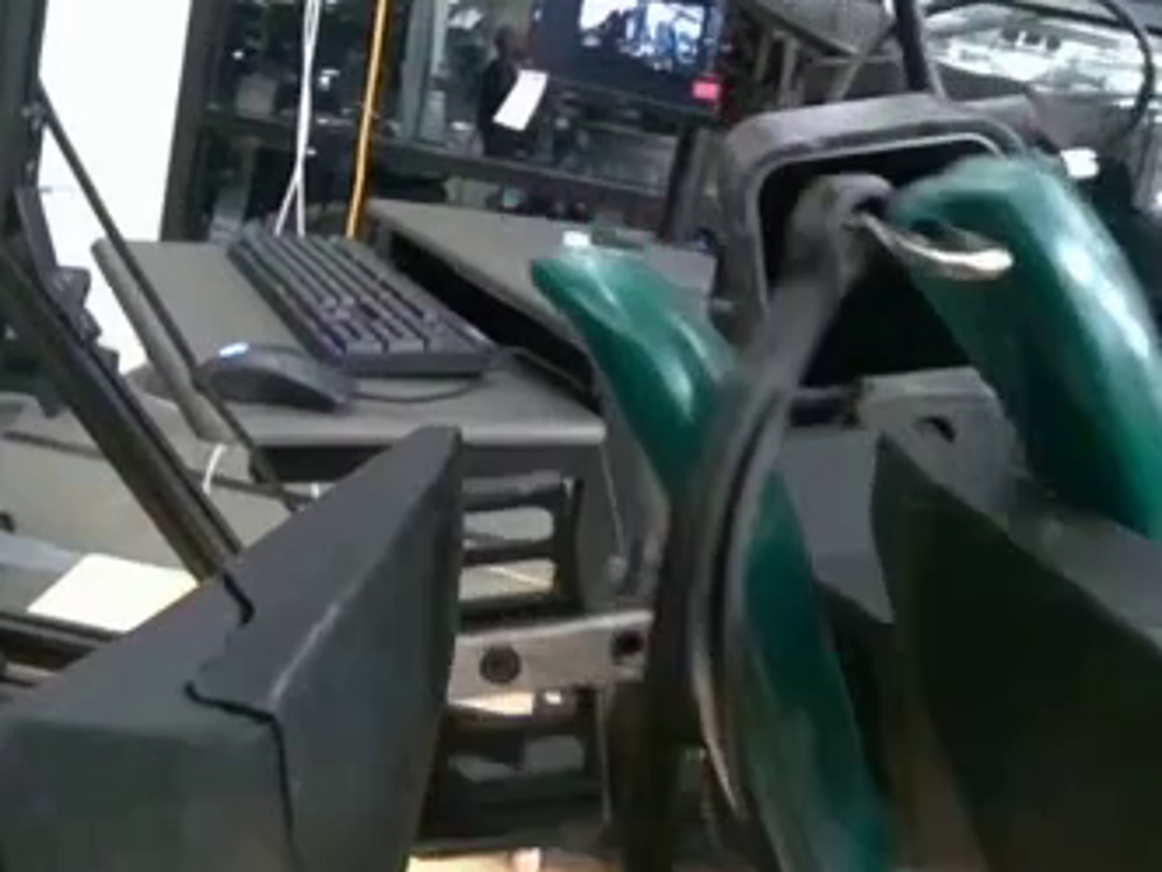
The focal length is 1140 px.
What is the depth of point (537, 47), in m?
1.524
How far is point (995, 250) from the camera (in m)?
0.092
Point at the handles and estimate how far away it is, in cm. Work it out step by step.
Location: (1086, 348)
Opposite edges: (1006, 412), (1150, 318)
Apparent size = √((1150 − 1006)² + (412 − 318)²) = 172 px
Physical size ≈ 1.3 cm
Distance = focal length × physical size ÷ apparent size = 1140 × 1.3 ÷ 172 = 8.6 cm
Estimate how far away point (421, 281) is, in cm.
129.8
